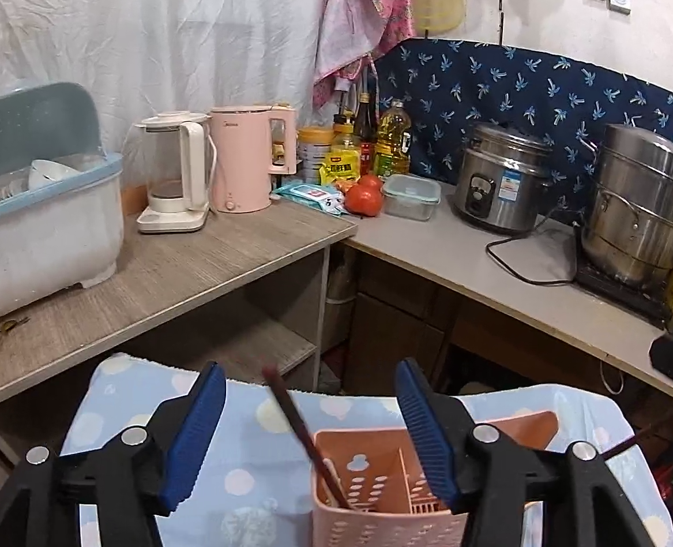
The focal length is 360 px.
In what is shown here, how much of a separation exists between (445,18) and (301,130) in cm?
71.7

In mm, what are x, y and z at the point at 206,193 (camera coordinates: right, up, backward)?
(-248, 154, -636)

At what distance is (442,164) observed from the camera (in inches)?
47.06

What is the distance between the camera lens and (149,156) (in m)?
0.692

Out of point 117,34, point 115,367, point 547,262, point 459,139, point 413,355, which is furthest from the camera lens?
point 459,139

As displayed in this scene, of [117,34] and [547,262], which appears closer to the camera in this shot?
[117,34]

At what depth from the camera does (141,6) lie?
49.0 cm

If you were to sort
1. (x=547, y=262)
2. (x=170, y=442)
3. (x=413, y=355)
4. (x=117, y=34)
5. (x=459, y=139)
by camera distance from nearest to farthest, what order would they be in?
(x=170, y=442), (x=117, y=34), (x=547, y=262), (x=413, y=355), (x=459, y=139)

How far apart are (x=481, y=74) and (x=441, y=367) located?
35.09 inches

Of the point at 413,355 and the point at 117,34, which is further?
the point at 413,355

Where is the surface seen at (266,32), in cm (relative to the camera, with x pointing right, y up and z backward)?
(-17.9, 66.6, -80.1)

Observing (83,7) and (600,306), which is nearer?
(83,7)

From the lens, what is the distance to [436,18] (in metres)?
1.006

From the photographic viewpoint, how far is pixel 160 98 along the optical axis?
2.093ft

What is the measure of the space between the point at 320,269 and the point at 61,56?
0.727m

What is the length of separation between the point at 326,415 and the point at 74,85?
1.975 feet

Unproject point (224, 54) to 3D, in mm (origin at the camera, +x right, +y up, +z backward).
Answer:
(-275, 557, -744)

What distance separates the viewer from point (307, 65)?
947mm

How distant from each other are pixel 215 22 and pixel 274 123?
33.1cm

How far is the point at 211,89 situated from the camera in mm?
761

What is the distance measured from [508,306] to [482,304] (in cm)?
11.6

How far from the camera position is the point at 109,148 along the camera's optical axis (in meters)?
0.615

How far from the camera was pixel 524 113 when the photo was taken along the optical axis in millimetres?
906
